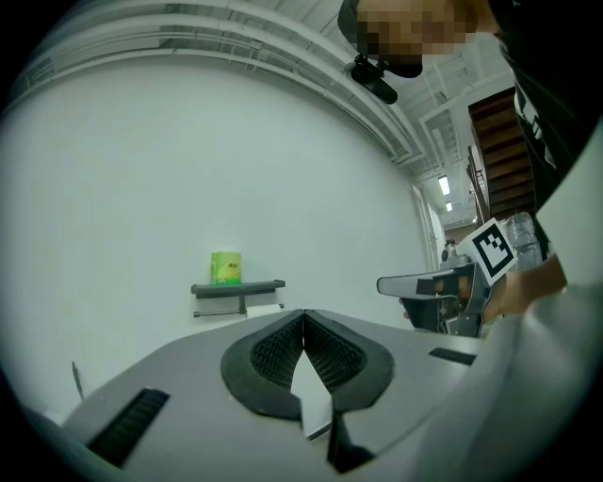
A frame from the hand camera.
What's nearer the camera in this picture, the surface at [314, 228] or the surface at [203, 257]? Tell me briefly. That would be the surface at [203, 257].
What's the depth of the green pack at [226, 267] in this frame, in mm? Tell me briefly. Its depth is about 378 mm.
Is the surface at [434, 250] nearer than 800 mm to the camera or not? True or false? False
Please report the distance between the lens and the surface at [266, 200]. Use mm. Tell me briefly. 583 mm from the camera.
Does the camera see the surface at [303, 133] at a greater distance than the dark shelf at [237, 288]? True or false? True
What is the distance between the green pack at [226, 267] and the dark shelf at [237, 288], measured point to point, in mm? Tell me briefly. 68 mm
